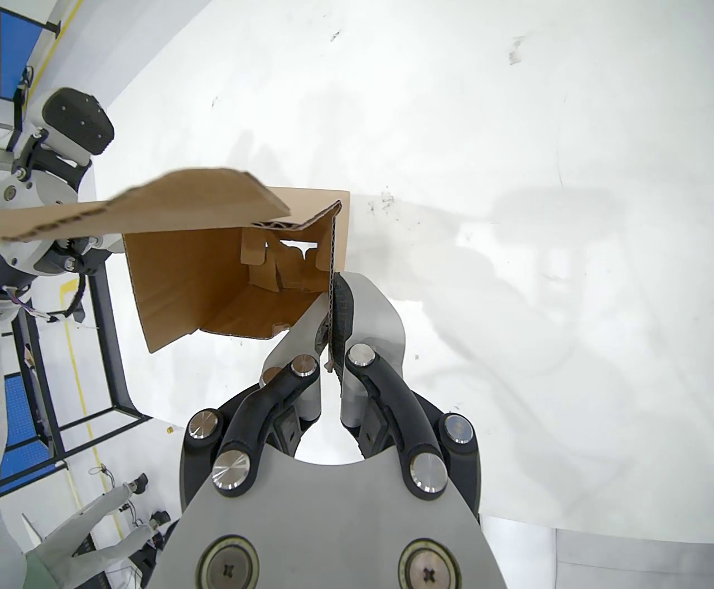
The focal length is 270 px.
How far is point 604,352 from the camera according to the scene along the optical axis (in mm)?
171

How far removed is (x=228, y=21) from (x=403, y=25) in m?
0.235

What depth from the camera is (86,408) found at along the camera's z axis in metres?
2.241

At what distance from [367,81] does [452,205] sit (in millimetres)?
138

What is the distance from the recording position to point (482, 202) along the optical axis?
200 mm

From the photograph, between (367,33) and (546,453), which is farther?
(367,33)

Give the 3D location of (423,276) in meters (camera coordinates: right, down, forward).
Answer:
(0.068, -0.008, 0.228)

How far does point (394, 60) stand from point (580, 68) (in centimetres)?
14.0

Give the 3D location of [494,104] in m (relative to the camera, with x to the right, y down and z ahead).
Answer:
(0.113, -0.135, 0.188)

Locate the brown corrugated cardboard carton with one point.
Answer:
(223,279)

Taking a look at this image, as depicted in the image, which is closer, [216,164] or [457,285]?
[457,285]

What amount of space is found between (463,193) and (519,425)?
18.8 centimetres

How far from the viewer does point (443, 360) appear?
226 mm

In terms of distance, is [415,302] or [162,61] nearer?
[415,302]

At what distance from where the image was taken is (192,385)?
0.410 meters

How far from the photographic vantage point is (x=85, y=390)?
86.07 inches

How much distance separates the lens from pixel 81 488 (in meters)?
2.562

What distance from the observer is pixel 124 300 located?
487 mm
